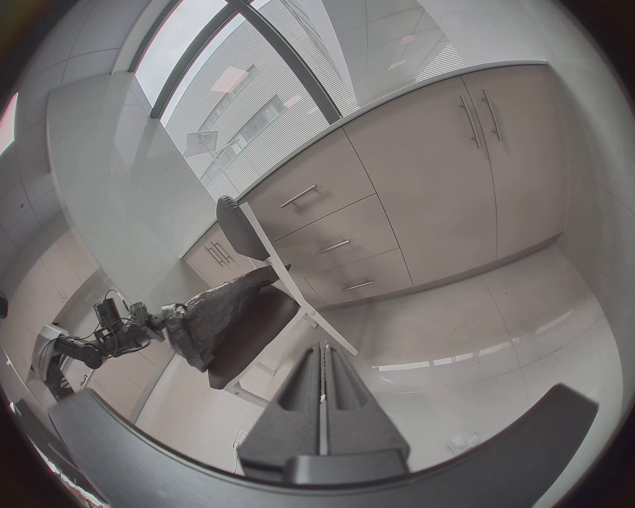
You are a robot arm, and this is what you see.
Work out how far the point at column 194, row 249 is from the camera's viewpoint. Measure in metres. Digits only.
0.916

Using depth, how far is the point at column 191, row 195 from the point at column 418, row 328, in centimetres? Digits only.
174.9

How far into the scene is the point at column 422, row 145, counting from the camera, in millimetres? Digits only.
372

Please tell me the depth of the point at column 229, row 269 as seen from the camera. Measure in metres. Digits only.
0.926

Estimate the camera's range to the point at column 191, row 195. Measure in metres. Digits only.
1.178

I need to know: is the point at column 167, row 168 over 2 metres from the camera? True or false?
false

